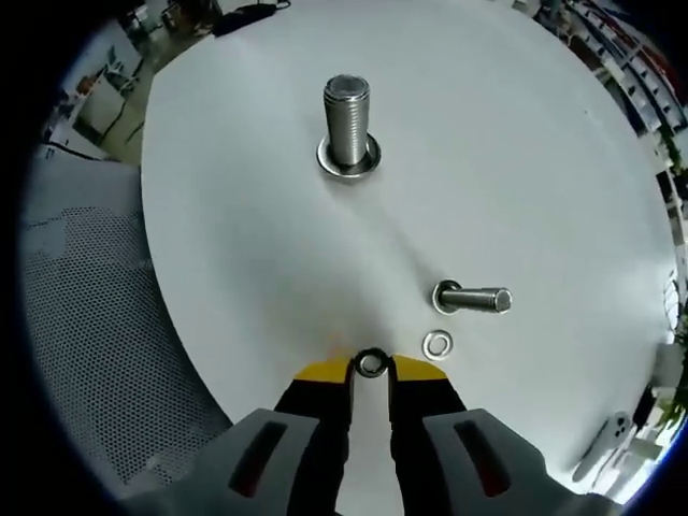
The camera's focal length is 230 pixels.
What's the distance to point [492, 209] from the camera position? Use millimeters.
138 millimeters.
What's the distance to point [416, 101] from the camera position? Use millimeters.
149 millimeters.
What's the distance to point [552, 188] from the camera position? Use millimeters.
145 millimeters.
